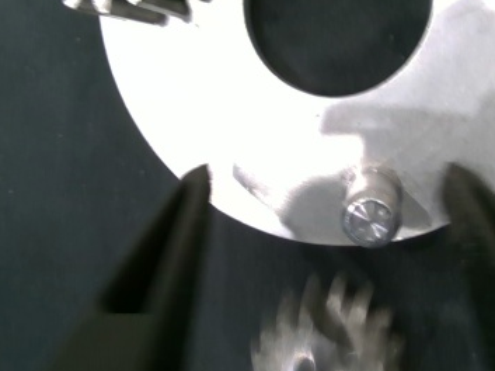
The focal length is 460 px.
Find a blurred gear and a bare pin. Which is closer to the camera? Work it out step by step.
Blurred gear: pixel (333, 363), depth ≈ 13.2 cm
Bare pin: pixel (370, 210), depth ≈ 11.1 cm
Depths: 11.1 < 13.2
Closer: bare pin
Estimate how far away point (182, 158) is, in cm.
13.2
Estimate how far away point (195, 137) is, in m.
0.130
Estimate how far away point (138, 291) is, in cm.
8.6
